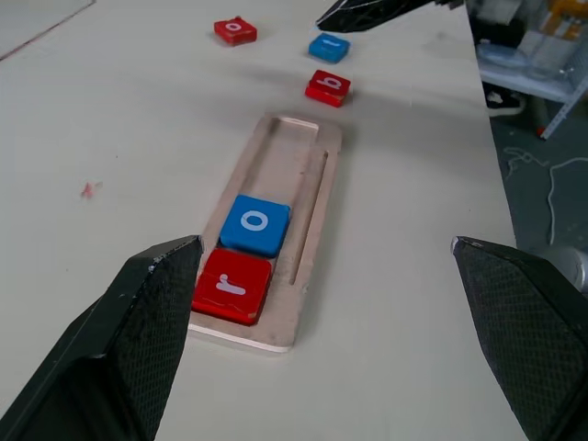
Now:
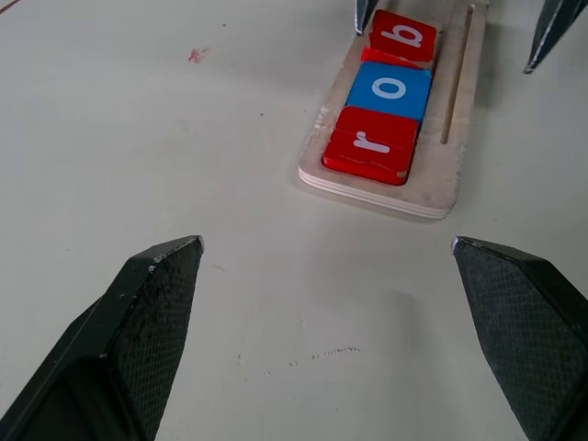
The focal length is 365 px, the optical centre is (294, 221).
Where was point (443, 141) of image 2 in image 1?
[291, 282]
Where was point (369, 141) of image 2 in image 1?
[230, 283]
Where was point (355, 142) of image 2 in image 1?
[217, 285]
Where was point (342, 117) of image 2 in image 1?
[210, 260]
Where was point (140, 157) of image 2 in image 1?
[19, 299]
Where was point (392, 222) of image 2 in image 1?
[245, 357]
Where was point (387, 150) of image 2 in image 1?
[243, 292]
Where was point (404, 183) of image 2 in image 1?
[255, 323]
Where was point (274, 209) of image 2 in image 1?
hidden
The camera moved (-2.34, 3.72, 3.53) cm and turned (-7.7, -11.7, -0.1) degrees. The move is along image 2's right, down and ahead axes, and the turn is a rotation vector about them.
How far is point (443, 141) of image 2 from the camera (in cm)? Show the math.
Same point in image 1: (291, 282)
Lens distortion: small
Without the rotation = (291, 282) rotated by (7.7, 11.7, 0.1) degrees = (366, 233)
Parallax in y = 233 − 141 = 92 px
Pixels from centre = 233 − 221 = 12 px
Depth = (focal length × move down − pixels from centre × move ahead) / parallax = (365 × 3.72 − 12 × 3.53) / 92 = (1357.8 − 42.36) / 92 = 1315.44 / 92 = 14.3 cm
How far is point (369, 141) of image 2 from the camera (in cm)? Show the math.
Same point in image 1: (230, 283)
Lens distortion: small
Without the rotation = (230, 283) rotated by (7.7, 11.7, 0.1) degrees = (306, 233)
Parallax in y = 233 − 141 = 92 px
Pixels from centre = 233 − 221 = 12 px
Depth = (focal length × move down − pixels from centre × move ahead) / parallax = (365 × 3.72 − 12 × 3.53) / 92 = (1357.8 − 42.36) / 92 = 1315.44 / 92 = 14.3 cm
